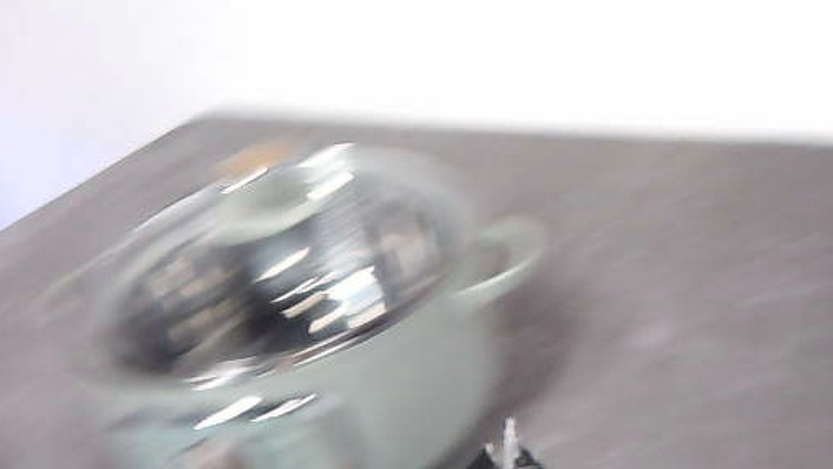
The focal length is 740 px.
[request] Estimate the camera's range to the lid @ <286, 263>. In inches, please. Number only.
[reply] 22
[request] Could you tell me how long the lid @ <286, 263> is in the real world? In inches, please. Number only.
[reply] 9
